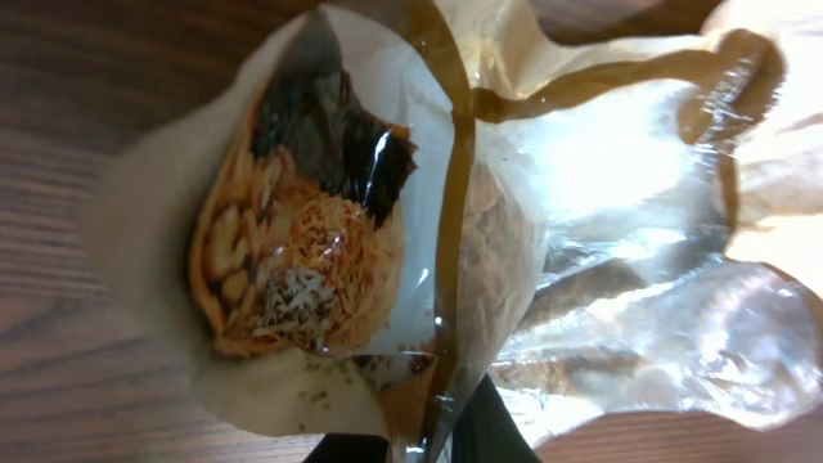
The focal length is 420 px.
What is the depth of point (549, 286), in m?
0.123
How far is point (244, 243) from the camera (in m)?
0.091
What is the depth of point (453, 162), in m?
0.089
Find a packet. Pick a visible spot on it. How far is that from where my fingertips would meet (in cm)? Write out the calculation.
Where the fingertips would meet: pixel (408, 380), depth: about 9.5 cm
Packet: pixel (327, 230), depth: about 8.9 cm
Ahead = object depth - fingertip depth = 8.9 - 9.5 = -0.6 cm
Right of the fingertips: about -1.7 cm
Down from the fingertips: about -3.4 cm
Total distance = sqrt(ahead^2 + right^2 + down^2) = sqrt((-0.6)^2 + (-1.7)^2 + (-3.4)^2) = 3.8 cm
